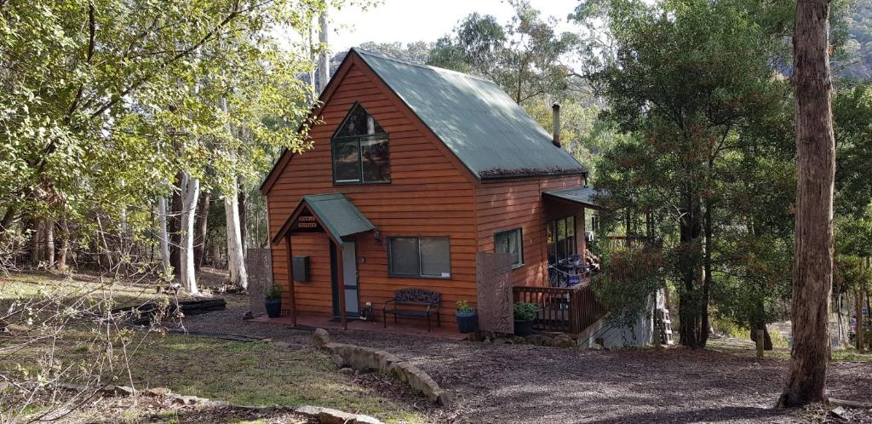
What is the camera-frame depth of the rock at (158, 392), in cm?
769.1
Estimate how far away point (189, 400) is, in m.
7.41
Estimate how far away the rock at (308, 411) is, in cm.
676.2
